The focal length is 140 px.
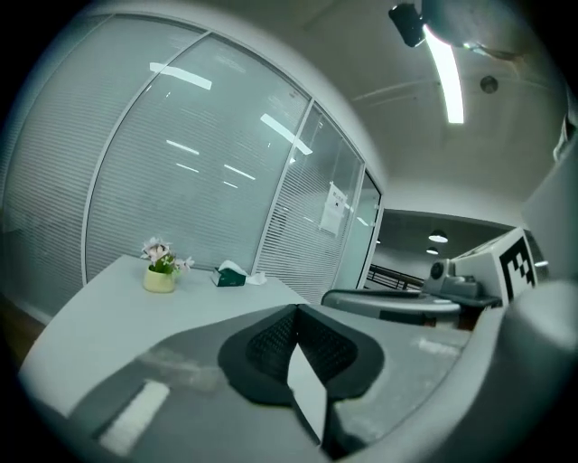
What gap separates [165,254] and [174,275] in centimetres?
8.6

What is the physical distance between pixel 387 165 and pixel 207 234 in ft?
9.600

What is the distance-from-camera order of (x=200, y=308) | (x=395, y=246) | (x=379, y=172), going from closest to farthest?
(x=200, y=308) → (x=379, y=172) → (x=395, y=246)

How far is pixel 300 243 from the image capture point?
111.2cm

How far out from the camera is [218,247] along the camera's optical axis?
73.8 centimetres

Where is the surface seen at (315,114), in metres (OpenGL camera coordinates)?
(0.218, 1.069, -0.992)

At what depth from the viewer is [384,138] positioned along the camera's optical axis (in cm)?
187.1

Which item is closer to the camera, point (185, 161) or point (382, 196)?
point (185, 161)

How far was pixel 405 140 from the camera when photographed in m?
1.791

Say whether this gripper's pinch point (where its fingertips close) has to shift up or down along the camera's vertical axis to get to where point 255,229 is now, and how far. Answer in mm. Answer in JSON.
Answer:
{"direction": "up", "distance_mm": 75}

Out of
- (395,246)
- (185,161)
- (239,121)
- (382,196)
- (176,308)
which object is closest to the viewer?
(176,308)

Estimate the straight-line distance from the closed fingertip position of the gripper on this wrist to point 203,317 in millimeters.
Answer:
428

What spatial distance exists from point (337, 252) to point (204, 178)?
1385 mm

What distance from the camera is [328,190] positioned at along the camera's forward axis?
122.1cm

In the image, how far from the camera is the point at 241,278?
0.657 meters

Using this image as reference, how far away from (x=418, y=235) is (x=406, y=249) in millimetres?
666

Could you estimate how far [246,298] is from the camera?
556 millimetres

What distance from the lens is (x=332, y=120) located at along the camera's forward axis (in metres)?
1.101

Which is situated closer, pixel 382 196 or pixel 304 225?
pixel 304 225

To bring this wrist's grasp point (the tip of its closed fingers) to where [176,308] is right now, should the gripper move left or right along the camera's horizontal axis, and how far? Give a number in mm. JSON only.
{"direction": "left", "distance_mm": 376}

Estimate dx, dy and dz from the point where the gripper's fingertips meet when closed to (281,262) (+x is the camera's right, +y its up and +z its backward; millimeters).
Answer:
(-86, -178, -915)

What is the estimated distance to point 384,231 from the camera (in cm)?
460.4

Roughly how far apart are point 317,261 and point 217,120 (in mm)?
1333

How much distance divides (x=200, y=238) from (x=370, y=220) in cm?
219.6

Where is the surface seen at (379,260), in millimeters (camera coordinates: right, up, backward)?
(3471, -1115, -4759)

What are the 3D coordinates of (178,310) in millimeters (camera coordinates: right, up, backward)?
(-357, -247, -321)

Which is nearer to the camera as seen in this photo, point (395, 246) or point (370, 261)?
point (370, 261)
